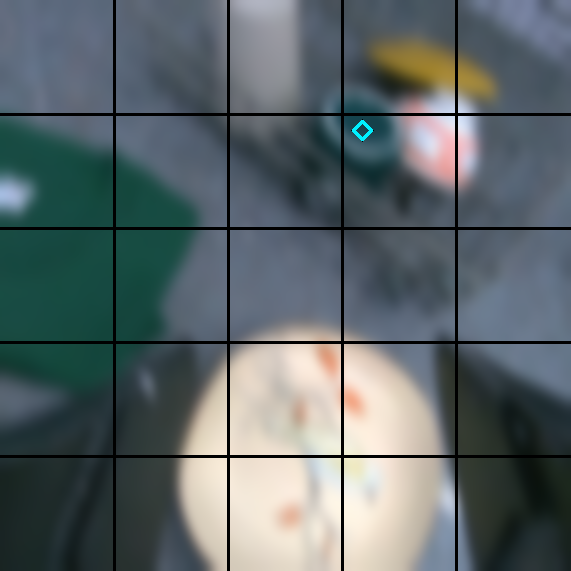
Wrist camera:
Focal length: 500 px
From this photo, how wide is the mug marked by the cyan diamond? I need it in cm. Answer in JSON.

{"estimate_cm": 7.5}

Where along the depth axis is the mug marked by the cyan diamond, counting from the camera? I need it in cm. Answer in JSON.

{"estimate_cm": 42.0}

